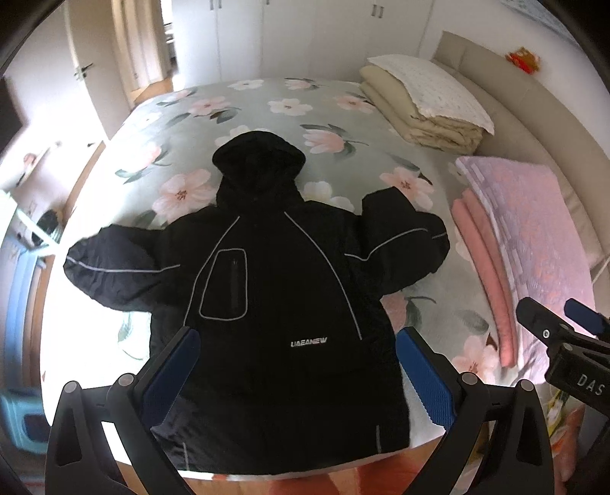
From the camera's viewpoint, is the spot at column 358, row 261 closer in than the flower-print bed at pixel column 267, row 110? Yes
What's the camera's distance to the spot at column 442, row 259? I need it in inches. The depth is 23.1 inches.
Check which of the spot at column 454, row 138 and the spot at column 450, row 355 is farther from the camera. The spot at column 454, row 138, by depth.
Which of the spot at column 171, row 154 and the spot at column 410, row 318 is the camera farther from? Farther: the spot at column 171, row 154
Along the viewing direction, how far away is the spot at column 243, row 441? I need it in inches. Looks like 13.7 inches.
